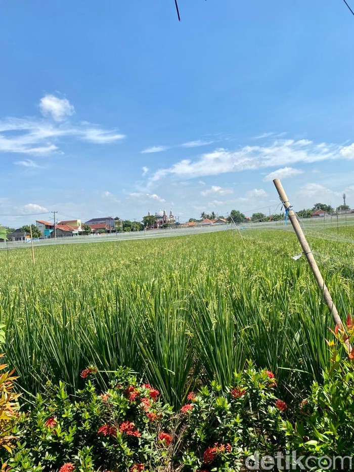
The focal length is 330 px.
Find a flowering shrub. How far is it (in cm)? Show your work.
Pixel: (231, 423)
Edge pixels: (180, 458), (274, 393)
Size in pixels = √((274 − 180)² + (458 − 393)²) = 114 px
True size ≈ 72.6 cm
Depth = focal length × true size ÷ size in pixels = 330 × 72.6 ÷ 114 = 210.2 cm
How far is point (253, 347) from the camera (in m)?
2.751
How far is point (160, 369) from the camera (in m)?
2.614
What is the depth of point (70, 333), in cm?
277.9
